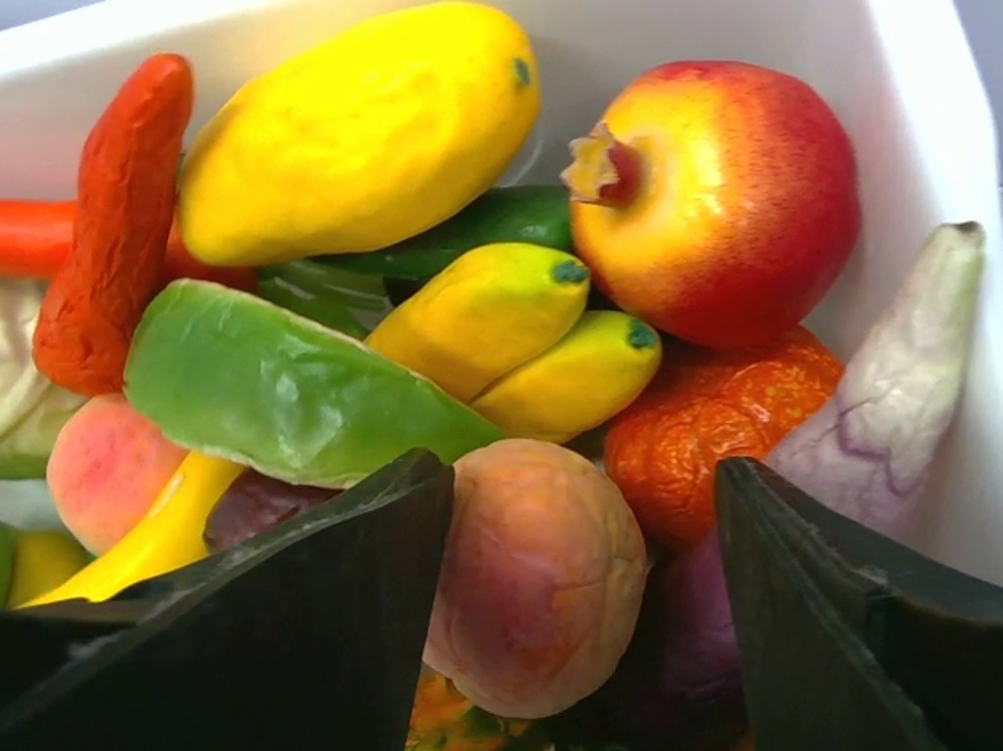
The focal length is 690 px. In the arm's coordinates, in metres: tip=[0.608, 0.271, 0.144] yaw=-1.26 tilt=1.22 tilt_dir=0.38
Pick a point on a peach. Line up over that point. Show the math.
Peach: at (543, 561)
Where the gripper would land: (580, 465)
Error right in the picture ≈ -0.006 m
Error up in the picture ≈ -0.021 m
Picture right, in the arm's axes = (cos(yaw), sin(yaw)) = (cos(-1.26), sin(-1.26)) = (0.306, -0.952)
Picture up, in the arm's axes = (-sin(yaw), cos(yaw)) = (0.952, 0.306)
Move = error right × picture right + error up × picture up = -0.006 × (0.306, -0.952) + (-0.021) × (0.952, 0.306) = (-0.022, -0.001) m
Goal = tip + move = (0.608, 0.271) + (-0.022, -0.001) = (0.586, 0.270) m
Distance to move = √((-0.022)² + (-0.001)²) = 0.022 m
Lined up already (within 0.02 m)? 0.022 ≥ 0.02, so no
